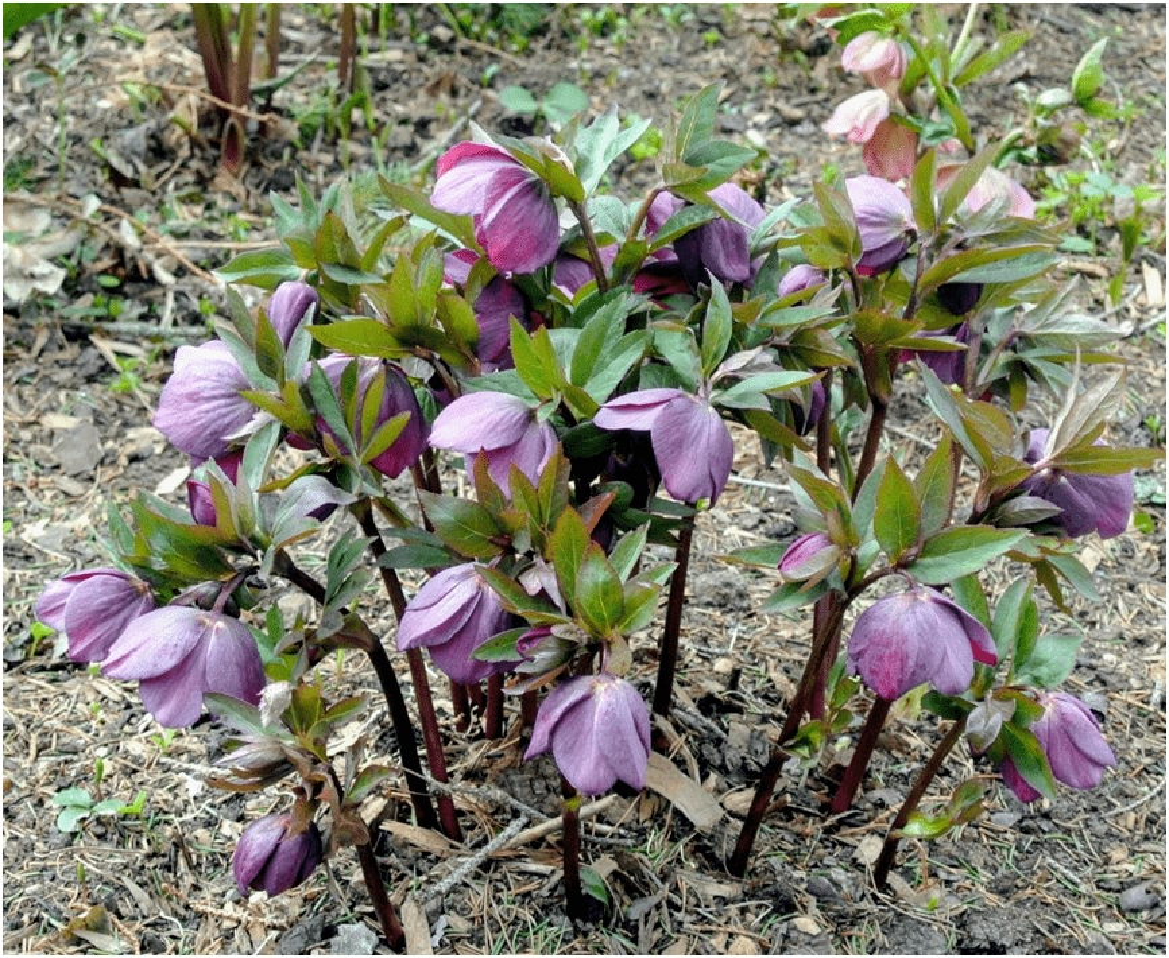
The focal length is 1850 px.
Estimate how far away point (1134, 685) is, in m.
1.073
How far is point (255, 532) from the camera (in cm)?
77.4
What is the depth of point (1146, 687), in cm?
107.1
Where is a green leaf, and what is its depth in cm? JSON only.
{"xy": [962, 551], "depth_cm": 74.3}
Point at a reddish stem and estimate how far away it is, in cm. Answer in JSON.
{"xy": [860, 756], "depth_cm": 89.1}
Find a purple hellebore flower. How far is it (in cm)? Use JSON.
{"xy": [186, 662], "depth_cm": 75.1}
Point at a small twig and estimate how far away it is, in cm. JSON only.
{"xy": [475, 860], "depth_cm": 88.9}
